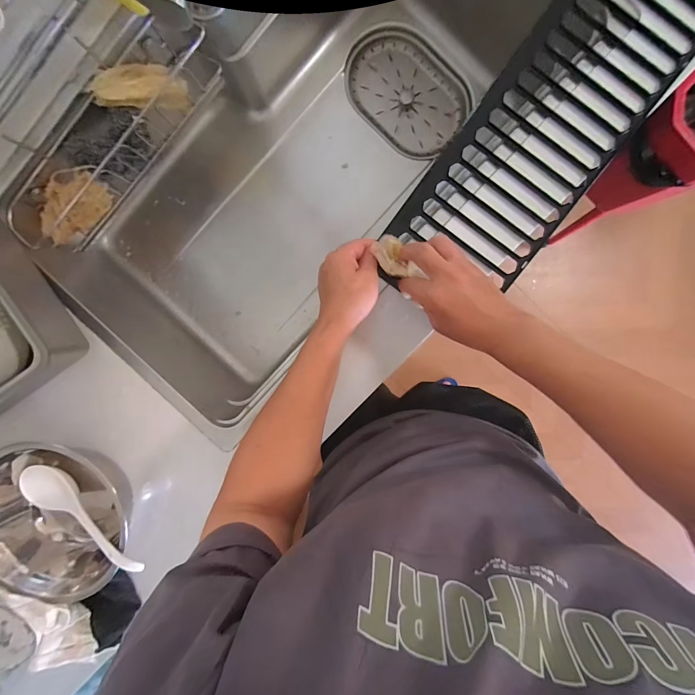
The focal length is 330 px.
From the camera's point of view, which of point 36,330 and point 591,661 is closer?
point 591,661

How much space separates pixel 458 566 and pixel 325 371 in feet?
0.722

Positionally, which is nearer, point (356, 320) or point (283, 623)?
point (283, 623)

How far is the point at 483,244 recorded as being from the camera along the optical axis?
414 mm

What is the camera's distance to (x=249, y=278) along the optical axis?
2.059ft

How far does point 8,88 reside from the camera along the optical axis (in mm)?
381

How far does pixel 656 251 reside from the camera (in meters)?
1.215

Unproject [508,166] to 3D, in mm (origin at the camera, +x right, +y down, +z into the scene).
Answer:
(196, -220, 398)

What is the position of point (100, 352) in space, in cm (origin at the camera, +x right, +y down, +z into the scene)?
(-33.8, 0.6, 44.7)

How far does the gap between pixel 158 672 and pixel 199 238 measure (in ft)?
1.995

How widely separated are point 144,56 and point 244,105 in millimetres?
150

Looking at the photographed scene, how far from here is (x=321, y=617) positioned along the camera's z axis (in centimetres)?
17.3

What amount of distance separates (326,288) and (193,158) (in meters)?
0.418

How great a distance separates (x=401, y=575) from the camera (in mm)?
199

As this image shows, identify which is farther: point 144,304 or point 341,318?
point 144,304

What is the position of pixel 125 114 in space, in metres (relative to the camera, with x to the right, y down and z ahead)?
(-0.301, -0.315, 0.442)

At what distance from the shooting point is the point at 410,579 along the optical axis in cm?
19.9

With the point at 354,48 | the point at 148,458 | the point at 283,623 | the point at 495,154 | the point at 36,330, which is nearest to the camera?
the point at 283,623

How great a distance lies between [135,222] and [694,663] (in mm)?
803

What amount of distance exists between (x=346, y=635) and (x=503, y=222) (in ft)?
1.425

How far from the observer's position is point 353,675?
0.496 ft

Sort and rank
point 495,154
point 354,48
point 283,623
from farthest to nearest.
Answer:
point 354,48 > point 495,154 > point 283,623

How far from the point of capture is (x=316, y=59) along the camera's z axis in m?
0.553
